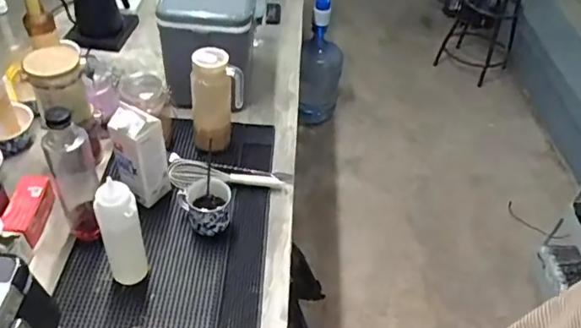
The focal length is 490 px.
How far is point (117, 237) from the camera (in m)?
0.828
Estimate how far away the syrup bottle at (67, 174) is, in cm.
90.3
